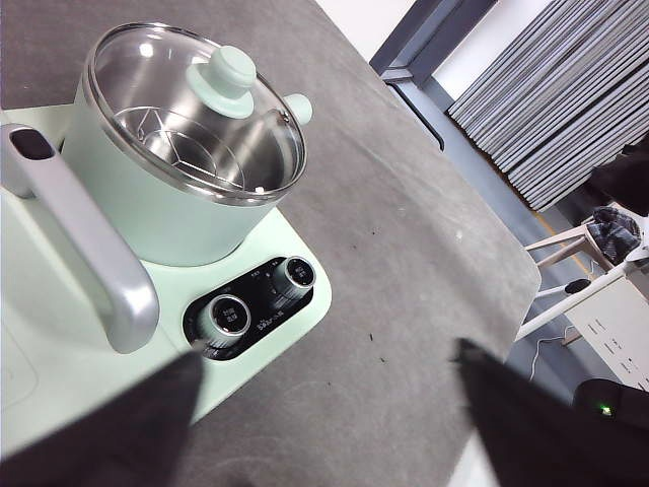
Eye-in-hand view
Q1. Report fingertip-to-knob at pixel (224,320) range. (in centimetres) Round it.
A1. 21

Q2. find the forward offset of the lid at pixel (186,103) from the fingertips along the tool axis
(in centimetres) Round it.
A2. 22

Q3. Is the lid at pixel (186,103) found on the right side of the jaws from the camera's view? Write 1 for yes and 0 for no.
A3. 0

Q4. For the tool to point directly at the lid at pixel (186,103), does it move up or down in the camera picture?
A4. up

